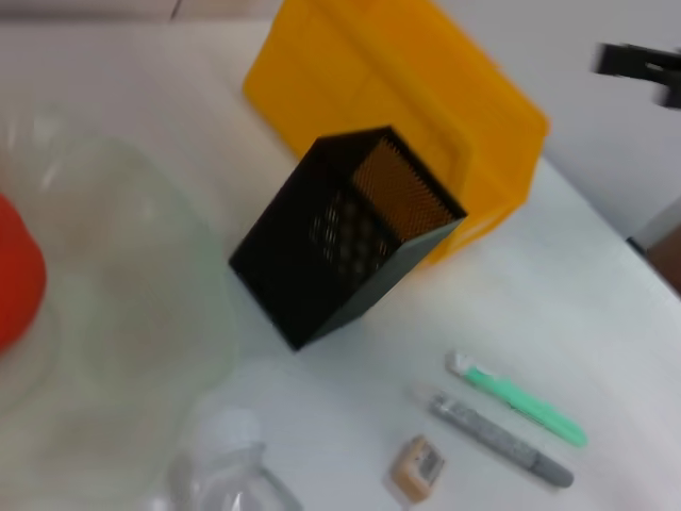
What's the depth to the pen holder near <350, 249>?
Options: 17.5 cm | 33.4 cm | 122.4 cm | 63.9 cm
33.4 cm
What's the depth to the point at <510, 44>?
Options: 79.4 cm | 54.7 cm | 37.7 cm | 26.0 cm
79.4 cm
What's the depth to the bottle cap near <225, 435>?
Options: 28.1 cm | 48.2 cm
28.1 cm
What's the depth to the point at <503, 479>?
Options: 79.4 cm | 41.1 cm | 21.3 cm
41.1 cm
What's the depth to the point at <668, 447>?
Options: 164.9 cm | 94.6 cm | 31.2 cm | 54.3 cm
54.3 cm
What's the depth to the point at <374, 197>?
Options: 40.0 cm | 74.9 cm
40.0 cm
